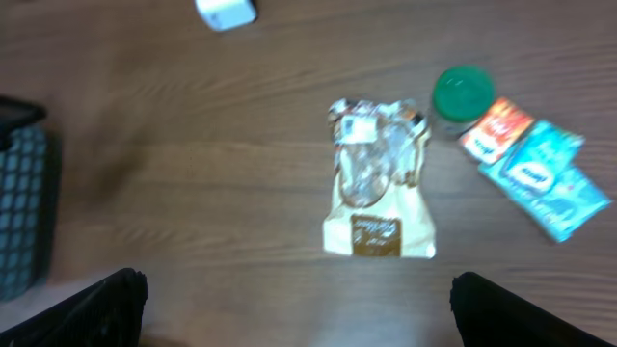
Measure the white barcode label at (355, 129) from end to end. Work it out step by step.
Actual size: about 5.0 cm
Opposite edges: (341, 129), (376, 129)
Size in the image = 376 - 341 = 35 px
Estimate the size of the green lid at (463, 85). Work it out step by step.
Actual size: about 6.6 cm
Opposite edges: (463, 66), (463, 121)
Size in the image = 121 - 66 = 55 px
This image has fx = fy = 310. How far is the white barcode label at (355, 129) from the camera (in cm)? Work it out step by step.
Depth = focal length * actual size / size in the image = 310 * 5.0 / 35 = 44.3 cm
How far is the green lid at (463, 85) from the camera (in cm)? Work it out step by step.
Depth = focal length * actual size / size in the image = 310 * 6.6 / 55 = 37.2 cm
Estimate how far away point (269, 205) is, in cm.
51.2
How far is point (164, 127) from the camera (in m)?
0.601
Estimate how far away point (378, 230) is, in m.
0.427
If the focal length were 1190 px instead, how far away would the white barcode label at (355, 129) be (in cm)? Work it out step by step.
Depth = focal length * actual size / size in the image = 1190 * 5.0 / 35 = 170.0 cm
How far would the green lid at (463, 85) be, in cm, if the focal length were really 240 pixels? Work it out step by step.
Depth = focal length * actual size / size in the image = 240 * 6.6 / 55 = 28.8 cm
